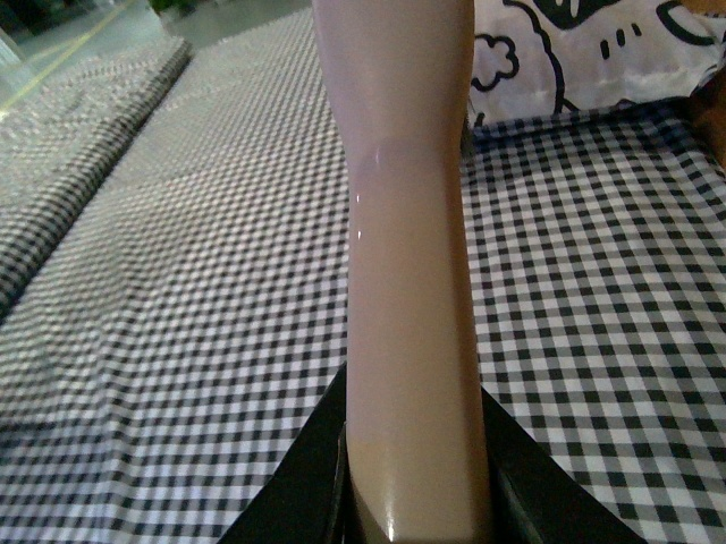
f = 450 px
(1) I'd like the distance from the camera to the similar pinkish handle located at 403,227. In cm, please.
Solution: 8.6 cm
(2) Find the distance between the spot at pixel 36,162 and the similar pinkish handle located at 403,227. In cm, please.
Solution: 118.5 cm
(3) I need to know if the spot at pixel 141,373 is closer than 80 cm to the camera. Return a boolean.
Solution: true
